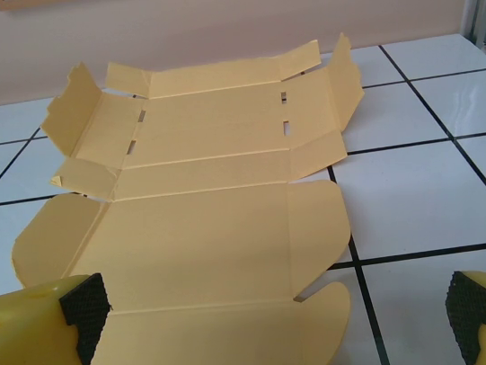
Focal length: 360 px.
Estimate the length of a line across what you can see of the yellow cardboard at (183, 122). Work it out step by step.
Physical span: about 24.8 cm
Edge pixels: (51, 138), (357, 103)
Span in the image = sqrt((357 - 51)^2 + (138 - 103)^2) = 308 px
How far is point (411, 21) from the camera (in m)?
0.454
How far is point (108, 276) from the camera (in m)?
0.213
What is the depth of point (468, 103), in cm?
31.2
